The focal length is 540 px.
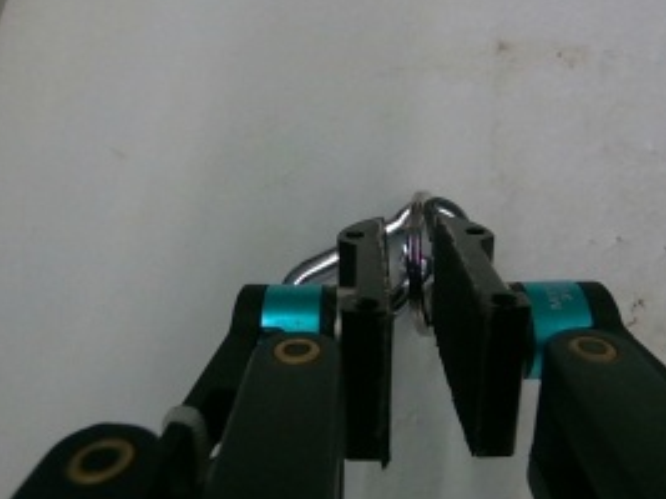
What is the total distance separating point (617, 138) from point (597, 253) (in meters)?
0.030

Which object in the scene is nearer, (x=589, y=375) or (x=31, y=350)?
(x=589, y=375)

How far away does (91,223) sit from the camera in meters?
0.137

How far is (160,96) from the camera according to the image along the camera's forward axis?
0.145 m

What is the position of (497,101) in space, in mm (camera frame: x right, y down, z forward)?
(42, -38, 136)

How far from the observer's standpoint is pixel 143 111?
0.144 m

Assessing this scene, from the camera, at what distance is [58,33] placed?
153mm

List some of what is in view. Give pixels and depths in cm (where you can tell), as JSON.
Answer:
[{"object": "metal ring clip", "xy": [415, 228]}, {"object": "table", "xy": [597, 96], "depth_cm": 13.4}]

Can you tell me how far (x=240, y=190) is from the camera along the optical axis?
13.6cm

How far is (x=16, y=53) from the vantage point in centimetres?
15.2

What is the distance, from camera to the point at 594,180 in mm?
129

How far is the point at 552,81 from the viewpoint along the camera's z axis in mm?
136

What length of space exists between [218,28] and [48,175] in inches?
2.33

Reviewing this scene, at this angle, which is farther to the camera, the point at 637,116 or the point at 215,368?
the point at 637,116

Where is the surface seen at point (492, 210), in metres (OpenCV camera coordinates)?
(0.038, -0.009, 0.129)

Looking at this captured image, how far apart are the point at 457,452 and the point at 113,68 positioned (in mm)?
131

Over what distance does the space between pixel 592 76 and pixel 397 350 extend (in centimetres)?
8.6

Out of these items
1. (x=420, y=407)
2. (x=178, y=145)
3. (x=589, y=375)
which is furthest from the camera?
(x=178, y=145)
